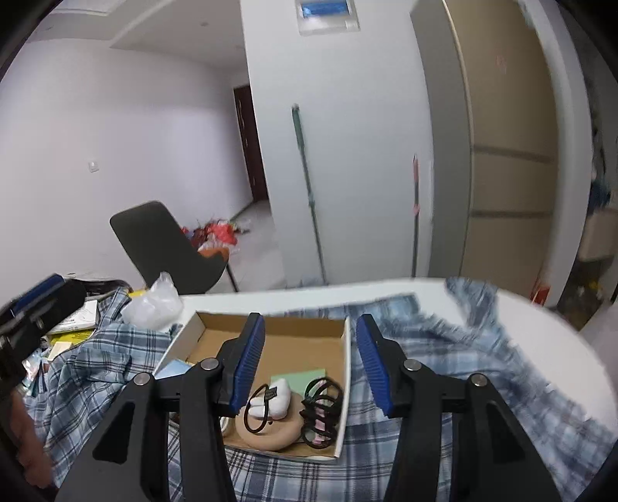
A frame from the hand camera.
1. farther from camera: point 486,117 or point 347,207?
point 347,207
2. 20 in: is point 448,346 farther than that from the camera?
no
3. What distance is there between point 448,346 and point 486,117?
~32.3 in
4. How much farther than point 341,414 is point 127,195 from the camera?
~51.6 in
